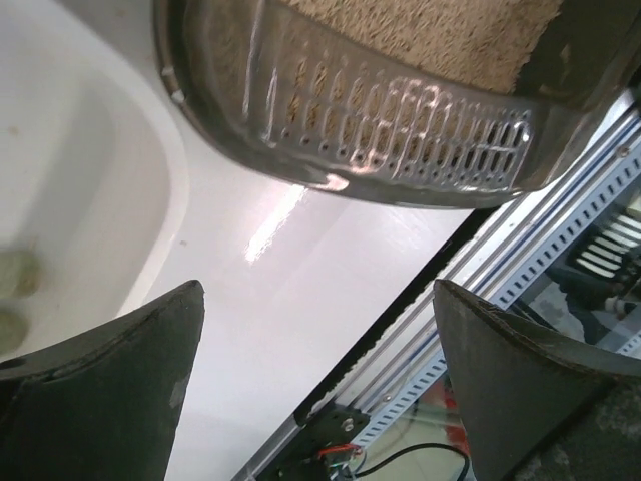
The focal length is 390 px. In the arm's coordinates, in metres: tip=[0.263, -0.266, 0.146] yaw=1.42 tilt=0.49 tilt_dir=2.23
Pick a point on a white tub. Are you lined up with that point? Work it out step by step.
White tub: at (94, 187)
Going straight down, the gripper lands at: (250, 173)
Gap right in the picture ≈ -0.091 m
Gap up in the picture ≈ 0.006 m (as if seen from straight overhead; perspective puts the point's pixel below the landing spot)
Picture right, in the arm's axes = (cos(yaw), sin(yaw)) = (cos(1.42), sin(1.42)) = (0.150, 0.989)
Picture up, in the arm's axes = (-sin(yaw), cos(yaw)) = (-0.989, 0.150)
Move = gap right × picture right + gap up × picture up = -0.091 × (0.150, 0.989) + 0.006 × (-0.989, 0.150) = (-0.020, -0.089) m
New position = tip + move = (0.263, -0.266) + (-0.020, -0.089) = (0.243, -0.355) m
Distance to move = √((-0.020)² + (-0.089)²) = 0.091 m
Lined up (within 0.02 m)? 0.091 ≥ 0.02, so no
